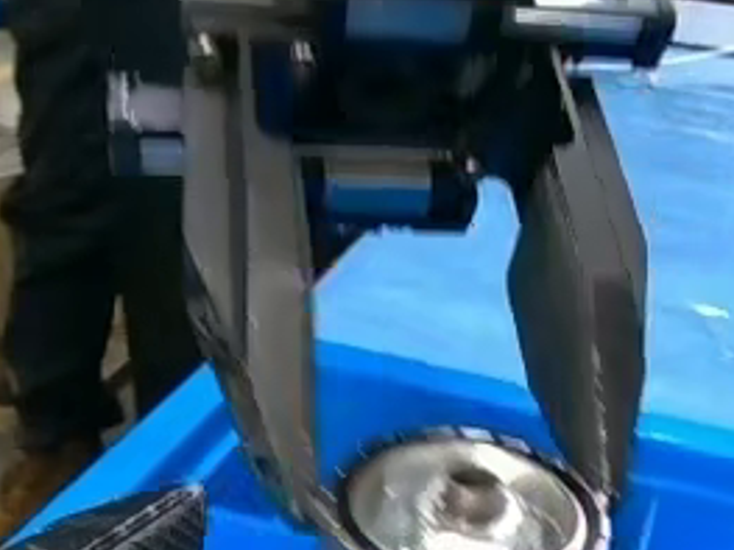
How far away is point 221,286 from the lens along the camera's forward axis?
148 millimetres

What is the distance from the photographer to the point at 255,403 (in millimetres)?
138

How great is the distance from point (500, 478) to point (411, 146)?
6.4 centimetres

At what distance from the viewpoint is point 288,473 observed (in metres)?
0.135

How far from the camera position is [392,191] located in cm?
18.6

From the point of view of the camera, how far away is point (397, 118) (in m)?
0.180

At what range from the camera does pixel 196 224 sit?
0.505 feet

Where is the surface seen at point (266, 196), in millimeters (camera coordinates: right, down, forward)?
(-14, -10, 155)

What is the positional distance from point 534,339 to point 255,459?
5.4 cm

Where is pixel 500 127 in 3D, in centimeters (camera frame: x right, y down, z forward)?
(2.2, -2.4, 18.2)

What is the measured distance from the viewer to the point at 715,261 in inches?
20.76

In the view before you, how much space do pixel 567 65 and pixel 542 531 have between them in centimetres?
8.0

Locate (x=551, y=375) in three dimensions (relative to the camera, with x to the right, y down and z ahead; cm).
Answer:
(2.8, 1.5, 16.5)

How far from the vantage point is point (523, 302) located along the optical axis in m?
0.183

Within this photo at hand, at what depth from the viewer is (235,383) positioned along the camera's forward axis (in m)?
0.142

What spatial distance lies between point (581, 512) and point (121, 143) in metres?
0.090
